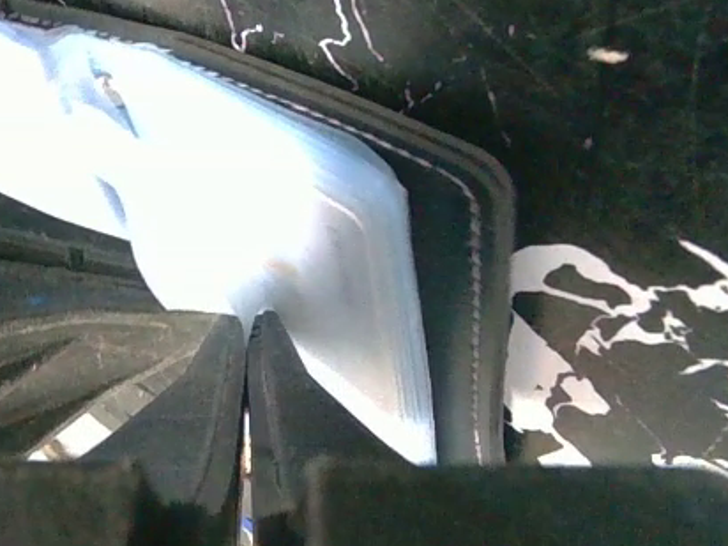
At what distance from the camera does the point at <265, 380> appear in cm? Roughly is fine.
10
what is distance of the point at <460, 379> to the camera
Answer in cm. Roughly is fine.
13
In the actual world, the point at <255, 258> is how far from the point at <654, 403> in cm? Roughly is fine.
6
